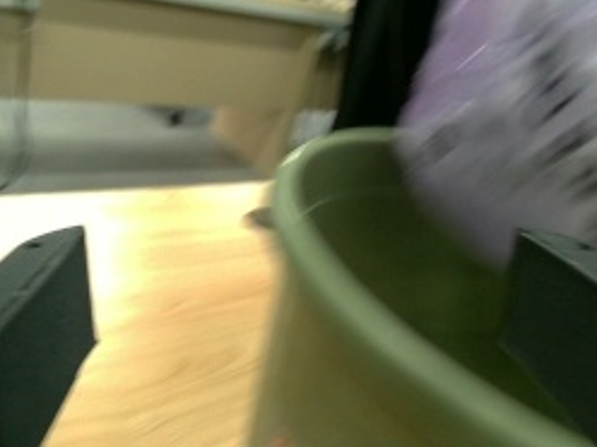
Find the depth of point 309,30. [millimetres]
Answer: 1892 millimetres.
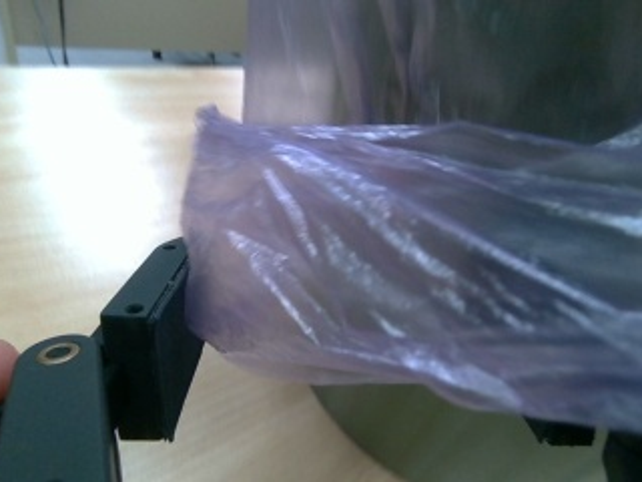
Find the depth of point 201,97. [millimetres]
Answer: 426 millimetres.
